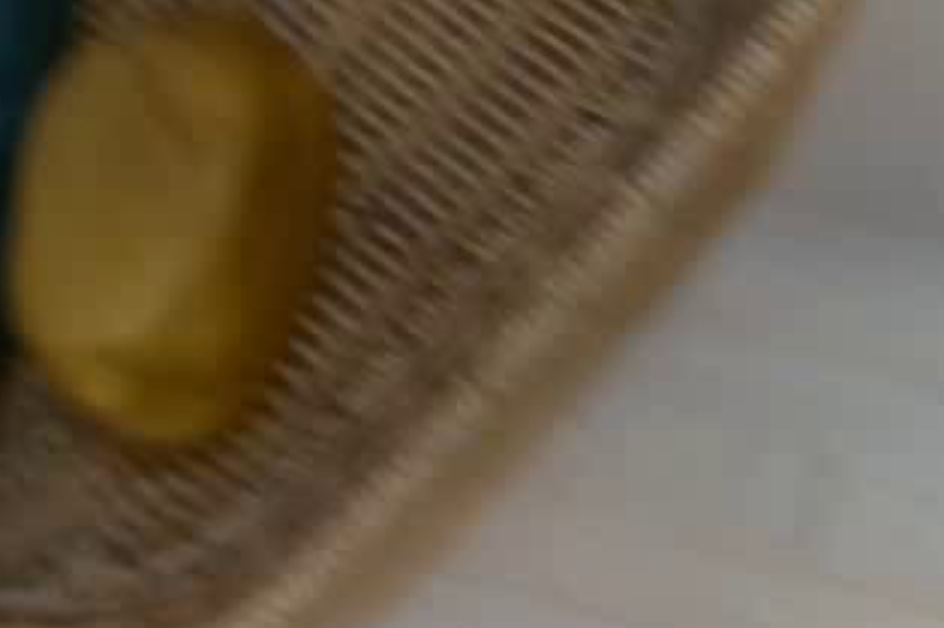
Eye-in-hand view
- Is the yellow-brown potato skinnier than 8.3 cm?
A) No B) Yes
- B
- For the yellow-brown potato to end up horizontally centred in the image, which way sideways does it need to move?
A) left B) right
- B
